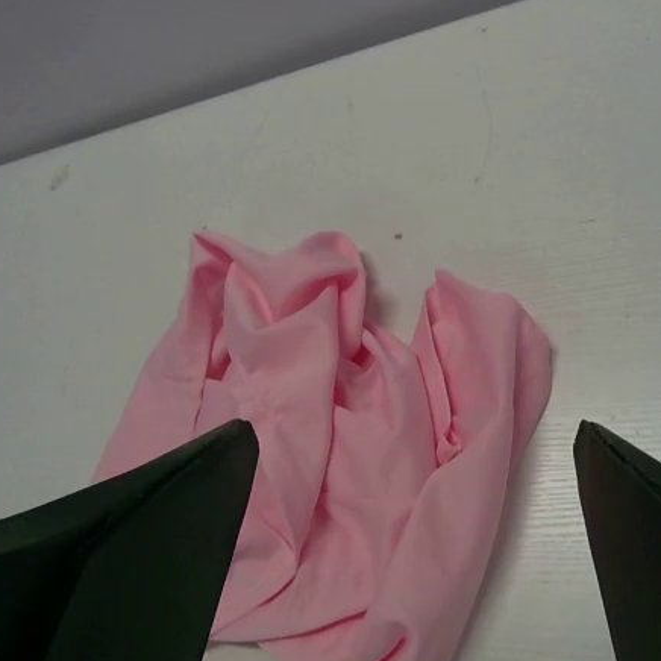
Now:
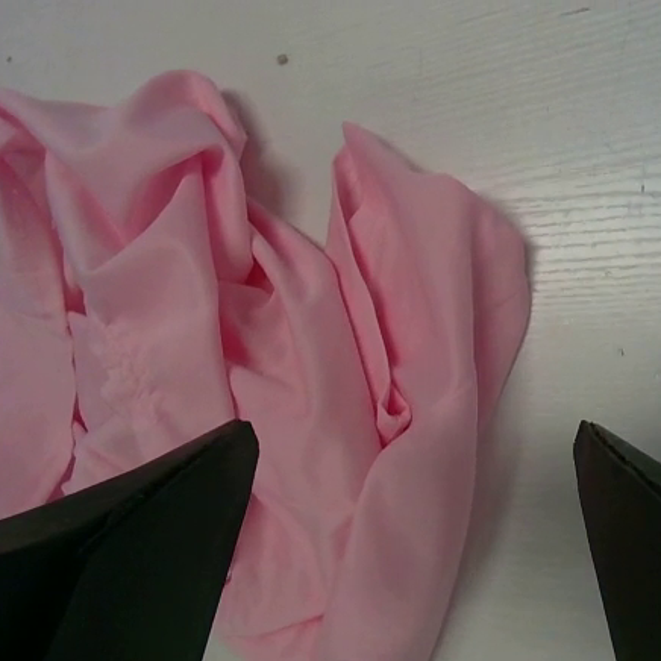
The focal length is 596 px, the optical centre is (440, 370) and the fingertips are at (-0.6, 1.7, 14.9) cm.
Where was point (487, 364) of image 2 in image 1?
[521, 415]
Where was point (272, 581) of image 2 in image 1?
[329, 579]
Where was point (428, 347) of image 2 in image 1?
[480, 399]
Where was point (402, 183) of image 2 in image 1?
[474, 297]
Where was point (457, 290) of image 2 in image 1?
[506, 357]
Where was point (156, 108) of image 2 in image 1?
[316, 248]
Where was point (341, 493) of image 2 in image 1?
[406, 492]
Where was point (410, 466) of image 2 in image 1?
[461, 473]
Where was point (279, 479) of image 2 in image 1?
[357, 486]
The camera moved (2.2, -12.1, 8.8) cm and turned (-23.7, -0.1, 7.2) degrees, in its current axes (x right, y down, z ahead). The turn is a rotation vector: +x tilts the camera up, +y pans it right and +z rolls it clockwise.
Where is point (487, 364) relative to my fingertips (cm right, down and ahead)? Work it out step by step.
Match in image 1: (521, 415)
Lens distortion: small
Without the rotation = (521, 415) rotated by (23.7, 0.1, -7.2) degrees = (516, 149)
Disparity in y = 149 - 364 = -215 px
Pixels from centre = 149 - 370 = -221 px
Depth = (focal length · move down - pixels from centre · move ahead) / disparity = (596 · (-12.1) - (-221) · 8.8) / (-215) = (-7211.6 - (-1944.8)) / (-215) = -5266.8 / (-215) = 24.5 cm
Right of the camera = (x - centre x) · depth / focal length = (487 - 440) · 24.5 / 596 = 1.9 cm
Down from the camera = (y - centre y) · depth / focal length = (364 - 370) · 24.5 / 596 = -0.2 cm
Offset = (right, down, depth) - fingertips = (1.9, -0.2, 24.5) - (-0.6, 1.7, 14.9) = (2.5, -1.9, 9.6) cm
Between the fingers? no
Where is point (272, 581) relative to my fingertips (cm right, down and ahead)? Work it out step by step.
Match in image 1: (329, 579)
Lens distortion: small
Without the rotation = (329, 579) rotated by (23.7, 0.1, -7.2) degrees = (347, 336)
Disparity in y = 336 - 581 = -245 px
Pixels from centre = 336 - 370 = -34 px
Depth = (focal length · move down - pixels from centre · move ahead) / disparity = (596 · (-12.1) - (-34) · 8.8) / (-245) = (-7211.6 - (-299.2)) / (-245) = -6912.4 / (-245) = 28.2 cm
Right of the camera = (x - centre x) · depth / focal length = (272 - 440) · 28.2 / 596 = -7.9 cm
Down from the camera = (y - centre y) · depth / focal length = (581 - 370) · 28.2 / 596 = 10.0 cm
Offset = (right, down, depth) - fingertips = (-7.9, 10.0, 28.2) - (-0.6, 1.7, 14.9) = (-7.3, 8.3, 13.3) cm
Between the fingers? no
